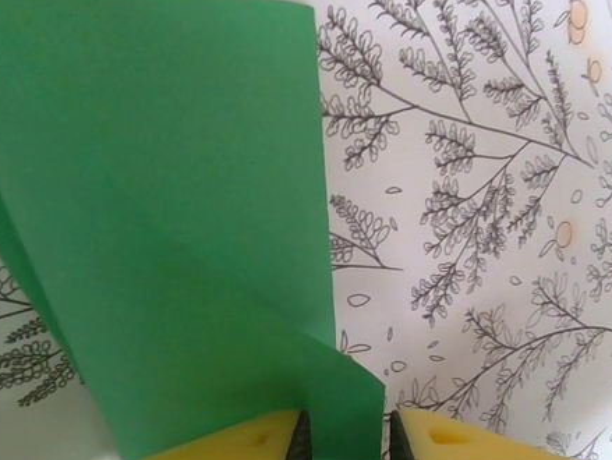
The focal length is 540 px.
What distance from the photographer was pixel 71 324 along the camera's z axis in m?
0.088

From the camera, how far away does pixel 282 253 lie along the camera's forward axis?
0.099m

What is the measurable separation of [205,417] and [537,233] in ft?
0.392

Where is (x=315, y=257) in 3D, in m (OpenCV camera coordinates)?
(0.002, 0.005, 0.105)

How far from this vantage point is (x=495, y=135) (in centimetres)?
14.9

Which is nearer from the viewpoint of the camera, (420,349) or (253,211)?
(253,211)

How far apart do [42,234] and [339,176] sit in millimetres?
62

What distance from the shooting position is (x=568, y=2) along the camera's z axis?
0.161 metres

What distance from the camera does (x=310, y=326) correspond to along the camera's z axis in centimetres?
10.9

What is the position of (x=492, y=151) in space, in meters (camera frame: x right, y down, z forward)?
(0.052, -0.022, 0.149)

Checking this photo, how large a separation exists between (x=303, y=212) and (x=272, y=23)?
36 mm

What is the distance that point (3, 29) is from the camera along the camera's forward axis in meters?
0.076

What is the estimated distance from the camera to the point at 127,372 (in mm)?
88

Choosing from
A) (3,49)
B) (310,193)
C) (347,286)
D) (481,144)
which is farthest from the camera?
(481,144)

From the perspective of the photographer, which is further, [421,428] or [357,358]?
[357,358]

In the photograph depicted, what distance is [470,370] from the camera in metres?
0.154

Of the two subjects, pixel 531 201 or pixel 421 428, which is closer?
pixel 421 428

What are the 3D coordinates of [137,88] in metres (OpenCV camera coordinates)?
(-0.025, -0.021, 0.082)

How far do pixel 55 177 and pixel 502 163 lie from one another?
11.8 cm

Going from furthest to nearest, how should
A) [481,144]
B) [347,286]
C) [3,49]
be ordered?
[481,144] → [347,286] → [3,49]

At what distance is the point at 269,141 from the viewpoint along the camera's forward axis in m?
0.095

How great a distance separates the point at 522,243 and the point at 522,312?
0.022m

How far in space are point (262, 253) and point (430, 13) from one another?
7.6 centimetres
